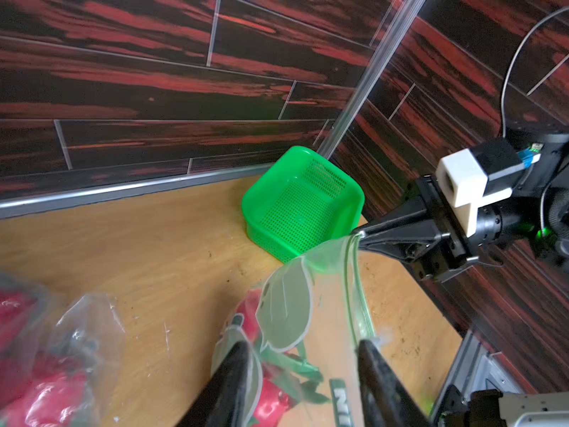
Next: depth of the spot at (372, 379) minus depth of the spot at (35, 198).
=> -38.4 cm
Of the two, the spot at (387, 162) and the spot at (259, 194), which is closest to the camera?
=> the spot at (259, 194)
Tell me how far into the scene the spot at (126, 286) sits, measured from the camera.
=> 43.1 cm
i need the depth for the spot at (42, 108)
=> 37.2 cm
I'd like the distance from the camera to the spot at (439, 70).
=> 59.7 cm
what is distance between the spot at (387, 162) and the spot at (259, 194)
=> 42.8 cm
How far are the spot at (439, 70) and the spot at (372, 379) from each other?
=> 75.2 cm
